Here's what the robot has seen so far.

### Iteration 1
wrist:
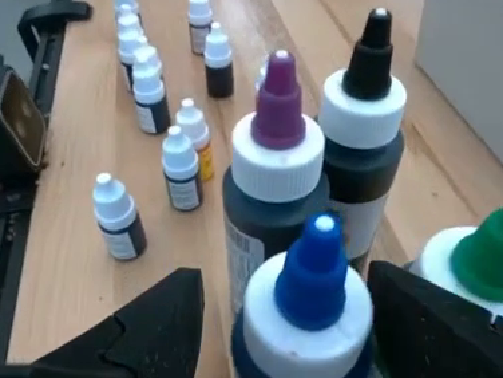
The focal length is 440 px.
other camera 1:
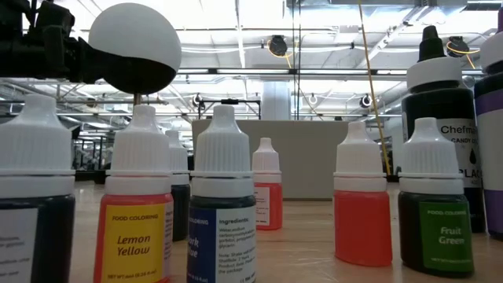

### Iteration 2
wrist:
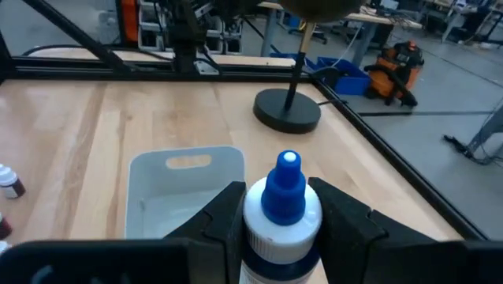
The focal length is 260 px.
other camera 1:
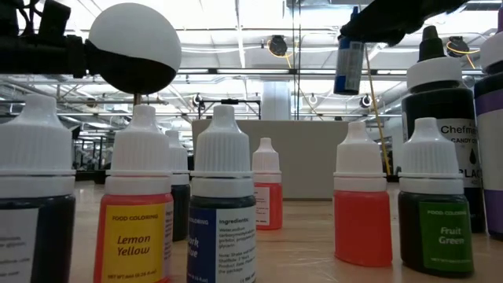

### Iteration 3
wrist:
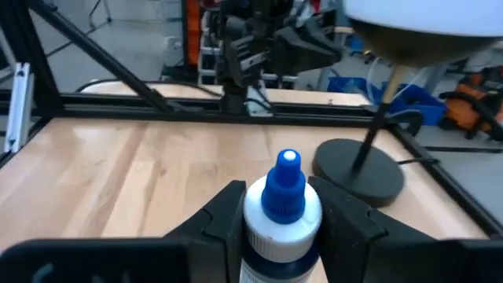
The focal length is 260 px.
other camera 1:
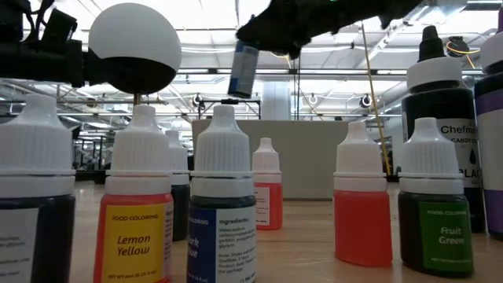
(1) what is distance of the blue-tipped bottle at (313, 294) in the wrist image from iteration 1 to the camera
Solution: Estimated at 7.9 cm.
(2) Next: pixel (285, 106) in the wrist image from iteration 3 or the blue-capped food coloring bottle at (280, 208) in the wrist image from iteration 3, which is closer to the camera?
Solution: the blue-capped food coloring bottle at (280, 208) in the wrist image from iteration 3
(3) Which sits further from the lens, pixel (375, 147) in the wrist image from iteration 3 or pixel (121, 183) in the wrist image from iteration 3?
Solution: That would be pixel (375, 147) in the wrist image from iteration 3.
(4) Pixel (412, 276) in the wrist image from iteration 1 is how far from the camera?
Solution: Depth: 9.5 cm.
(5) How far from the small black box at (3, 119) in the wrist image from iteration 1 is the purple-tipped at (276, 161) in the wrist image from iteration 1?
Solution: ~16.4 cm
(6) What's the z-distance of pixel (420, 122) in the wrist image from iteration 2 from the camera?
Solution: Somewhere near 255.2 cm.
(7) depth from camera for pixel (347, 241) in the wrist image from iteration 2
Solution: Approximately 7.0 cm.
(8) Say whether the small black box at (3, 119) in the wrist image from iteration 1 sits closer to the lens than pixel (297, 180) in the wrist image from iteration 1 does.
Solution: no
